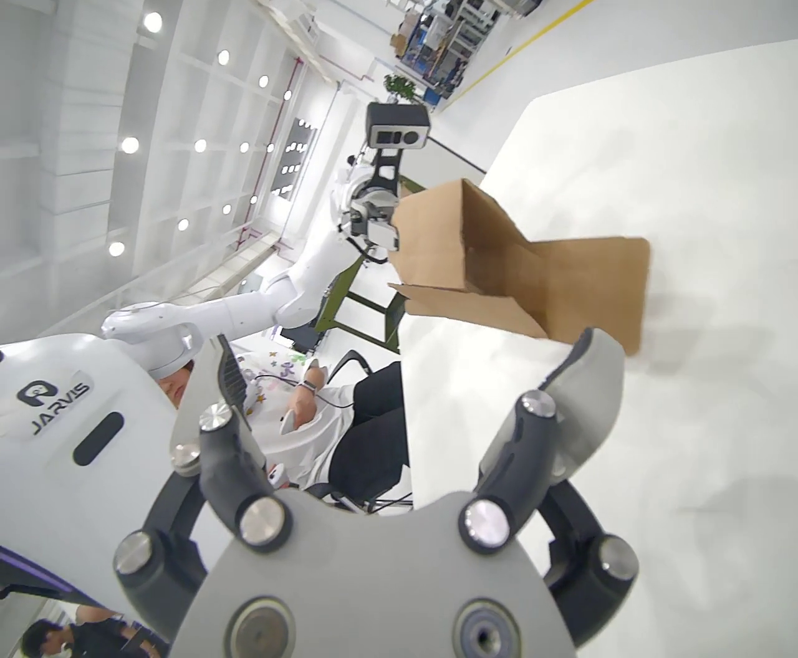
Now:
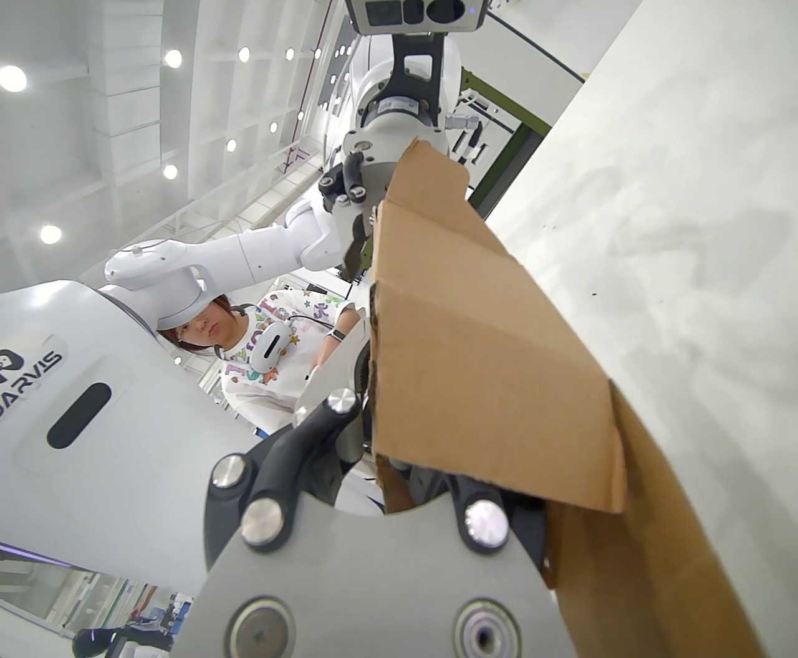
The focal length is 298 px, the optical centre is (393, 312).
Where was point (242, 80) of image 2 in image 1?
[197, 168]
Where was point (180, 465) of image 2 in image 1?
hidden
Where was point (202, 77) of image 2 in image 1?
[158, 163]
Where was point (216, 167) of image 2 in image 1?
[166, 244]
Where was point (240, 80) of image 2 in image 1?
[195, 167]
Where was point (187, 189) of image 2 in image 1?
[132, 266]
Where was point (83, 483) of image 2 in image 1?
[98, 499]
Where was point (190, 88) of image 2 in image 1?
[144, 172]
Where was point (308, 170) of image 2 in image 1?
[261, 247]
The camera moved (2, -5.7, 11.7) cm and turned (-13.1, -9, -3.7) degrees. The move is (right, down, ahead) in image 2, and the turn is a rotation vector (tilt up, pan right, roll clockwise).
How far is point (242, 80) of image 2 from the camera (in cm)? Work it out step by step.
In image 1: (197, 168)
Lens distortion: too large to triangulate
Depth by eye ≈ 450.0 cm
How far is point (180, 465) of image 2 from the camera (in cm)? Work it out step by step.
In image 1: hidden, so can't triangulate
Depth by eye ≈ 32.9 cm
